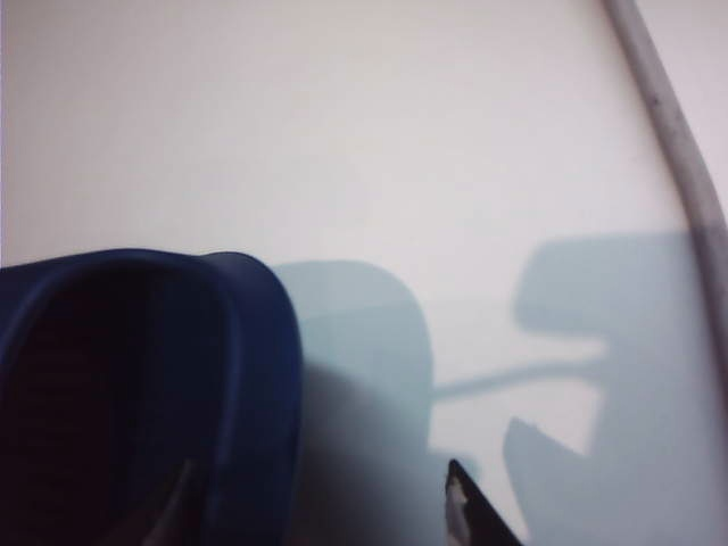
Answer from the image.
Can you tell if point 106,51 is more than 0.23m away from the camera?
Yes
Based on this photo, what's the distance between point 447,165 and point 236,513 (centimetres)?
I'd say 12.0cm.
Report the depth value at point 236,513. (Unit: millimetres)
Depth: 97mm.
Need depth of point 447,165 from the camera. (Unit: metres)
Close to 0.171m.
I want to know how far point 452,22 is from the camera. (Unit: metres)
About 0.188m from the camera.
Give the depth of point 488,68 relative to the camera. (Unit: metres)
Roughly 0.172m from the viewpoint.
